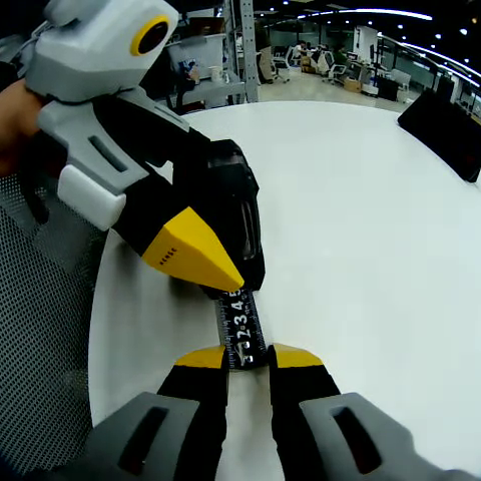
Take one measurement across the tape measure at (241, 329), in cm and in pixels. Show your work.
True span ≈ 2.3 cm
Edges: (221, 335), (260, 325)
Apparent span = √((260 − 221)² + (335 − 325)²) = 40 px
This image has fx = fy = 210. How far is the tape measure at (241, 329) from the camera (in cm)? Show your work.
Distance from the camera = focal length × true span / apparent span = 210 × 2.3 / 40 = 12.1 cm
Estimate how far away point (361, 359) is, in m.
0.11
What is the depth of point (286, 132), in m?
0.29
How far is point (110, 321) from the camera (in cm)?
14.0
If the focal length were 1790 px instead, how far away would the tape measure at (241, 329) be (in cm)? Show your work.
Distance from the camera = focal length × true span / apparent span = 1790 × 2.3 / 40 = 102.9 cm
